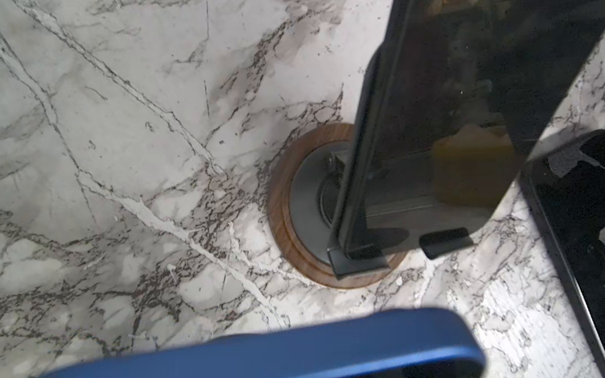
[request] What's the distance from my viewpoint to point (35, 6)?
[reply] That's 20.0 centimetres.
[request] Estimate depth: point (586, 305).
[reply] Somewhere near 26.2 centimetres.
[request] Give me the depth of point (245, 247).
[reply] The depth is 21.8 centimetres.
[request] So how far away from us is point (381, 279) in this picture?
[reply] The camera is 23.7 centimetres from point (381, 279).
